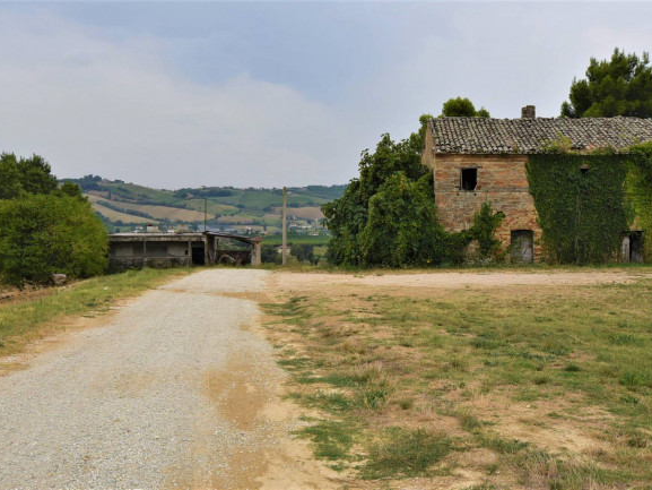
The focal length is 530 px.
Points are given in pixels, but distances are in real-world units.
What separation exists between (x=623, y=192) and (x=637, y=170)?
4.39 feet

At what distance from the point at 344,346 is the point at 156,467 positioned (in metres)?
5.14

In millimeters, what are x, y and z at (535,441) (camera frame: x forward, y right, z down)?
(4860, 1941, 1825)

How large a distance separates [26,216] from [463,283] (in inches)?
1093

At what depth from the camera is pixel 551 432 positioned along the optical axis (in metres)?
5.07

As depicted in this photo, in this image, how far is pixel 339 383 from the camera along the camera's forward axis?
7.30 m

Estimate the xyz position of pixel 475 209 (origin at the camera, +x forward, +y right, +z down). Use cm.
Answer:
(2679, 761, -178)

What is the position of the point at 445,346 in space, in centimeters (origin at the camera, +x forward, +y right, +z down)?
(879, 200, 170)

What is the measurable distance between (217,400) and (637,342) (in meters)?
6.73

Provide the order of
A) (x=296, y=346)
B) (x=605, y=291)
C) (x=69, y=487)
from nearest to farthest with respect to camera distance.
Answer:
(x=69, y=487), (x=296, y=346), (x=605, y=291)

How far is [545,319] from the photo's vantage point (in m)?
10.6

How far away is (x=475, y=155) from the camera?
2675 cm

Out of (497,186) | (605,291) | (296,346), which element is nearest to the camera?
(296,346)

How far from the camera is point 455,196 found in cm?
2690

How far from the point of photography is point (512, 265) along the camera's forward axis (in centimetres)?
2621

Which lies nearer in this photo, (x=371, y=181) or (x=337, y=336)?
(x=337, y=336)

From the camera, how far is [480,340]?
918 cm

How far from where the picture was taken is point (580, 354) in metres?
8.01

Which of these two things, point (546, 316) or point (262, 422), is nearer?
point (262, 422)

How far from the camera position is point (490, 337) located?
9.37m

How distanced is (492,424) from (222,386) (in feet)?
11.5

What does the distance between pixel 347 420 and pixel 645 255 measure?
26.2 meters
